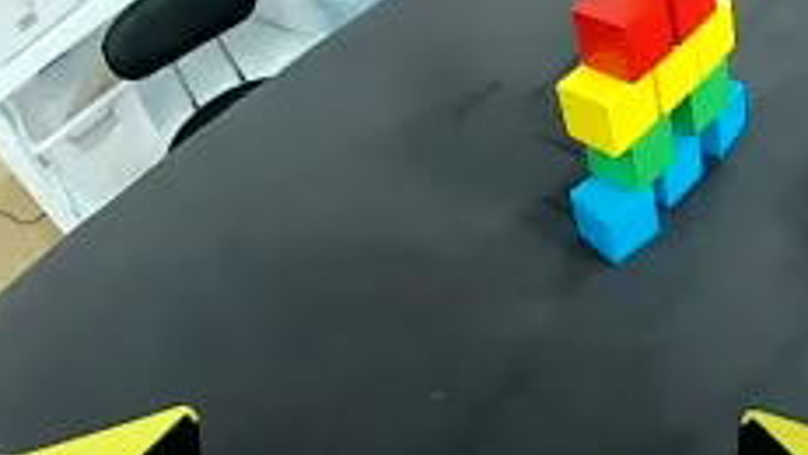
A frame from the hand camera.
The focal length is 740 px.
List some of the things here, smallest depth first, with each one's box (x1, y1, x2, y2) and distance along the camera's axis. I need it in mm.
- yellow cube: [556, 66, 661, 158]; 305 mm
- green cube: [584, 119, 675, 189]; 328 mm
- blue cube: [570, 175, 661, 262]; 335 mm
- blue cube: [654, 133, 707, 210]; 361 mm

